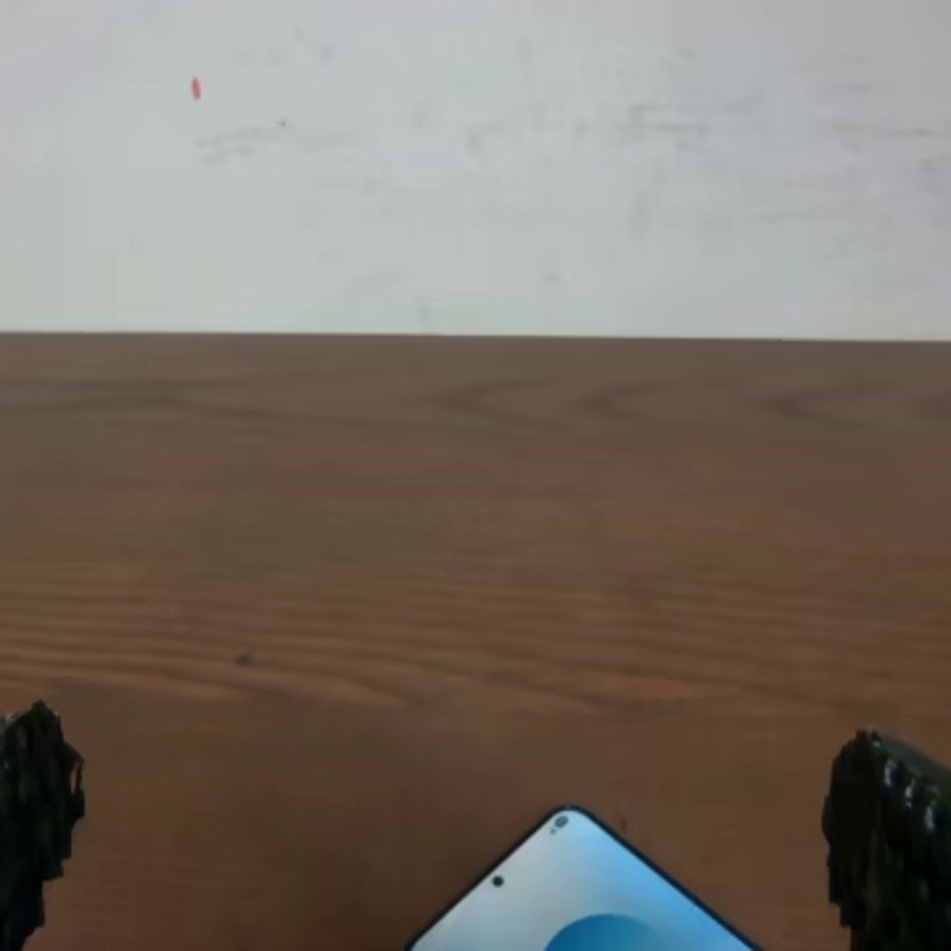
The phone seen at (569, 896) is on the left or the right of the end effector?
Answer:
right
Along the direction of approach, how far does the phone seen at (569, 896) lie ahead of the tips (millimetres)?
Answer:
97
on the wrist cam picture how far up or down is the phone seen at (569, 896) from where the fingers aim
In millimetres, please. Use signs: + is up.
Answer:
-144
